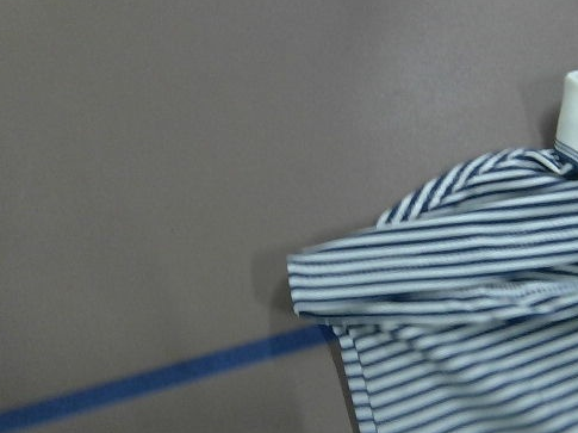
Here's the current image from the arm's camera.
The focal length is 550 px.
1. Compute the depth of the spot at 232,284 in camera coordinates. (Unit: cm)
Its depth is about 25.1 centimeters.
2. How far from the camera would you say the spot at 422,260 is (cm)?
Depth: 24.5 centimeters.
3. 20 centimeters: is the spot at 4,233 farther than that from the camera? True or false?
true
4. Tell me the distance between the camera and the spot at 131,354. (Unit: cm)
Around 24.1 centimeters.
